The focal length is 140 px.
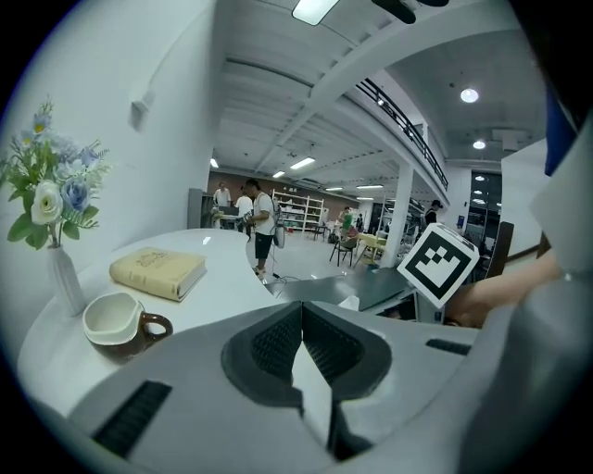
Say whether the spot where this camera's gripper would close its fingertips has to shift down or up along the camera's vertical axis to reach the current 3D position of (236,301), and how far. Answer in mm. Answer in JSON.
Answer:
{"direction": "down", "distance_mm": 96}

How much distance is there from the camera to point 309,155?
358.5 centimetres

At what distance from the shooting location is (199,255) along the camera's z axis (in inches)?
13.87

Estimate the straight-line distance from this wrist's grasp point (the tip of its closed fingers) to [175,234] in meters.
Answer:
0.848

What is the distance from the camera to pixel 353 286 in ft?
6.450

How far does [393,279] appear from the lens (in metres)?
2.351

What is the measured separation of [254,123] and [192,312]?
3.232 metres

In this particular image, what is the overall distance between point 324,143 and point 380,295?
3.233m

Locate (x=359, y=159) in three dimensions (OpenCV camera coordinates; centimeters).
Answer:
(156.1, -196.3, 321.5)

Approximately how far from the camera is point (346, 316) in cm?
7.5

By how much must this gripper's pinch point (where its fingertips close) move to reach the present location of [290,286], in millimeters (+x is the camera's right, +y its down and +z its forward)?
(-120, 624, 1642)

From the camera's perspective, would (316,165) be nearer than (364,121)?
No

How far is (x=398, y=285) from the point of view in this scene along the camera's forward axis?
210.2cm

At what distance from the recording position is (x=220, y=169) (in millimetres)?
4392

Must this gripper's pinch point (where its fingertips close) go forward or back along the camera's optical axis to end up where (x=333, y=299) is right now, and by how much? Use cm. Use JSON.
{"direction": "forward", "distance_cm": 147.1}

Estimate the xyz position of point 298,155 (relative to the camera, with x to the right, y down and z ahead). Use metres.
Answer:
(-0.007, -2.278, 3.705)

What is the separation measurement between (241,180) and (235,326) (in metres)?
5.529

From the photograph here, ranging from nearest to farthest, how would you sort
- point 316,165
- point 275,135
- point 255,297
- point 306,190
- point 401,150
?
1. point 255,297
2. point 401,150
3. point 275,135
4. point 316,165
5. point 306,190

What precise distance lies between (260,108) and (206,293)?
9.181 feet

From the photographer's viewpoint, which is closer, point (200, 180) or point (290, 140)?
point (200, 180)

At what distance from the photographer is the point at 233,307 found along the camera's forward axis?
10.14 inches

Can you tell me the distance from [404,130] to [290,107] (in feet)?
8.988

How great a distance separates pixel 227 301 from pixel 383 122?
2.925m

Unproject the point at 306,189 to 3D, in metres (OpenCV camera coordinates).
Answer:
(0.270, -1.717, 5.093)

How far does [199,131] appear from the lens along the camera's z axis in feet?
3.404

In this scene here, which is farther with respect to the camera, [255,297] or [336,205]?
[336,205]

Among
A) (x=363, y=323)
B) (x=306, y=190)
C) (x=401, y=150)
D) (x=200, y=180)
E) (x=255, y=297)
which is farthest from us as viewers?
(x=306, y=190)
